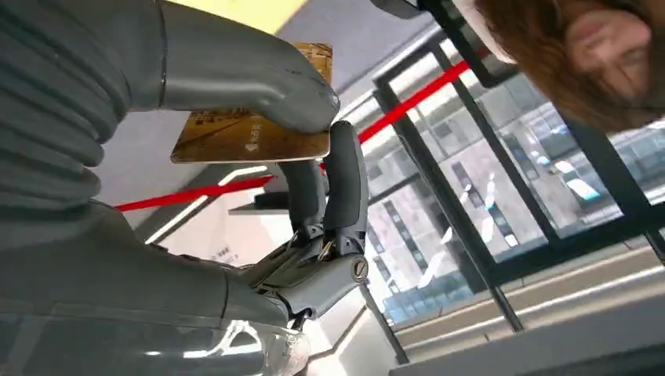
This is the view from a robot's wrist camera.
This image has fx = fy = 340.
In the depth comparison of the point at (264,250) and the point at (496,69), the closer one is the point at (496,69).
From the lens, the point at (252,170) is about 3.41 m away.
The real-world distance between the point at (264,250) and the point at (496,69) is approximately 2.84 m.
